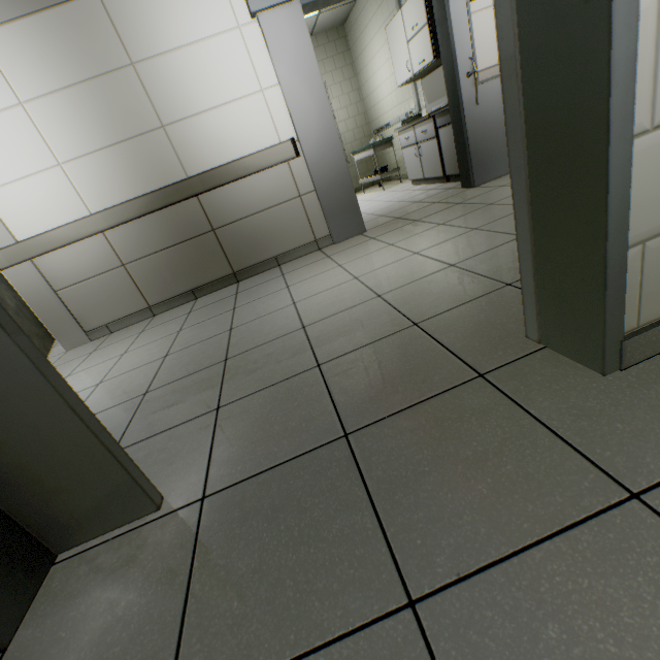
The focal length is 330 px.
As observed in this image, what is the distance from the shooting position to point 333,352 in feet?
5.28

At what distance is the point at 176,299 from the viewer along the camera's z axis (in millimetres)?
3693

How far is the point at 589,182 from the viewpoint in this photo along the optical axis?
0.76 m

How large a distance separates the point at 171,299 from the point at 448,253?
9.66 ft

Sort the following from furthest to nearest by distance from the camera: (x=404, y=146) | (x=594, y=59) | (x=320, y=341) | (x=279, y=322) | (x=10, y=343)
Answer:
(x=404, y=146)
(x=279, y=322)
(x=320, y=341)
(x=10, y=343)
(x=594, y=59)

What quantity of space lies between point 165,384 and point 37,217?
2.60m

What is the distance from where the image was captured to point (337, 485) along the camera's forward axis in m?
0.93

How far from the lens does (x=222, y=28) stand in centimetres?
295

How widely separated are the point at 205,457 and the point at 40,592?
55 cm

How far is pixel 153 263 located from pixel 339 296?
2.38 m

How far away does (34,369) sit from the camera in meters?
0.84

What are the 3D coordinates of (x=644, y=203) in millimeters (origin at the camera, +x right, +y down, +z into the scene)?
(742, -298, 779)

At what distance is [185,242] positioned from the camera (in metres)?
3.52

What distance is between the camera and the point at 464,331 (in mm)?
1385

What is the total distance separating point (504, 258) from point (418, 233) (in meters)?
1.21

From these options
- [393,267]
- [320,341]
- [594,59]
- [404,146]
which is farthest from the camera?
[404,146]

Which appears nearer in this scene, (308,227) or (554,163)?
(554,163)

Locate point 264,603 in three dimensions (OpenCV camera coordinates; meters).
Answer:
(-0.14, 0.60, 0.73)

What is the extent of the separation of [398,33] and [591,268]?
5.72m

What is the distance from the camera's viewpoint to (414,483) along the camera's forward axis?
2.82 feet

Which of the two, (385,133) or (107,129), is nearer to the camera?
(107,129)

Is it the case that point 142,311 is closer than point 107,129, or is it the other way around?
point 107,129

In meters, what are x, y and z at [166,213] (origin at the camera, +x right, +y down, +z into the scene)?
(-1.68, -1.19, 3.38)
